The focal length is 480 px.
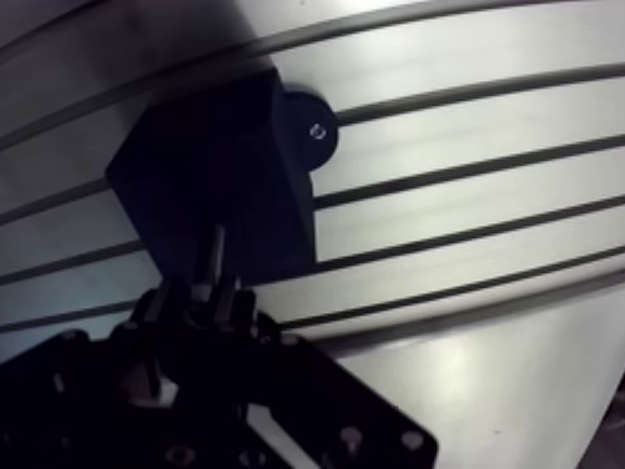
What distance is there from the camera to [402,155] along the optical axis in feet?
0.873

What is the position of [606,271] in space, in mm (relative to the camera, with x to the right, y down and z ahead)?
(238, 28, 331)

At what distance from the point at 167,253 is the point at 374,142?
127mm

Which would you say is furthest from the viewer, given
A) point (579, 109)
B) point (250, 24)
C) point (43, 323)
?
point (43, 323)

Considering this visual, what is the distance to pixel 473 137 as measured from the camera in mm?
259

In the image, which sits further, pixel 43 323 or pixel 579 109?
pixel 43 323

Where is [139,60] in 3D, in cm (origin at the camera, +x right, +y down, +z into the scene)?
(-8.8, -9.0, 22.4)

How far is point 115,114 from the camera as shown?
241 mm

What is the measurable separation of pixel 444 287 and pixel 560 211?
100mm

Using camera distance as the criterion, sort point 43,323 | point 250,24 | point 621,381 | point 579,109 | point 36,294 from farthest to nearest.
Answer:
point 621,381 → point 43,323 → point 36,294 → point 579,109 → point 250,24

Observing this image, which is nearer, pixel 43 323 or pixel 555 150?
pixel 555 150

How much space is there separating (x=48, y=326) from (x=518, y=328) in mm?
380

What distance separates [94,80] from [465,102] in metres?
0.201

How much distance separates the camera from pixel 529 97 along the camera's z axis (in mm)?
244

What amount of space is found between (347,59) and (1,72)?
0.632 feet

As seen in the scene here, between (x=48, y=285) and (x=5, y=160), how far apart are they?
0.355 ft

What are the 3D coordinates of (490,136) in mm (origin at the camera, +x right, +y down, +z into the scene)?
(103, -57, 259)

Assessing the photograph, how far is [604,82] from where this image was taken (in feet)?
0.776

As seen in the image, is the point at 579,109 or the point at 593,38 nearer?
the point at 593,38

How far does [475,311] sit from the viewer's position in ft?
1.140

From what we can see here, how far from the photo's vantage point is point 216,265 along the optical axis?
0.182 metres

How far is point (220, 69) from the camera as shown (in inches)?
9.09

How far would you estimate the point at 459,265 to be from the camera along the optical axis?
0.319 metres
